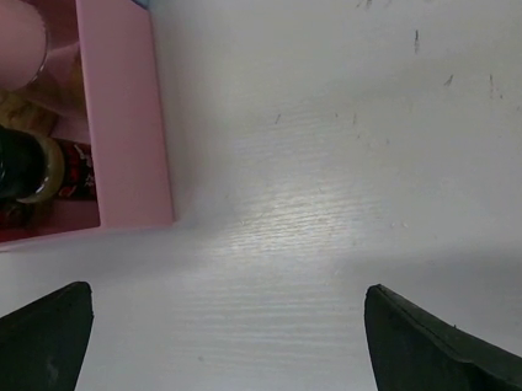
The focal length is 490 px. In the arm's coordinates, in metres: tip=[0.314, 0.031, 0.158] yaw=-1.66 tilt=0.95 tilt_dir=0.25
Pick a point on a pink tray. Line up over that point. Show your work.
Pink tray: pixel (123, 128)
Where the gripper would land: (342, 267)
Error right in the image: about -0.117 m
Error up in the image: about 0.081 m
Image right, in the arm's axes = (cos(yaw), sin(yaw)) = (cos(-1.66), sin(-1.66)) = (-0.089, -0.996)
Image up, in the arm's axes = (-sin(yaw), cos(yaw)) = (0.996, -0.089)
Move = error right * image right + error up * image up = -0.117 * (-0.089, -0.996) + 0.081 * (0.996, -0.089) = (0.091, 0.109) m
New position = tip + move = (0.314, 0.031) + (0.091, 0.109) = (0.405, 0.140) m
Length of the move = sqrt(0.091^2 + 0.109^2) = 0.142 m
Lined up before the move (within 0.02 m)? 0.142 >= 0.02, so no
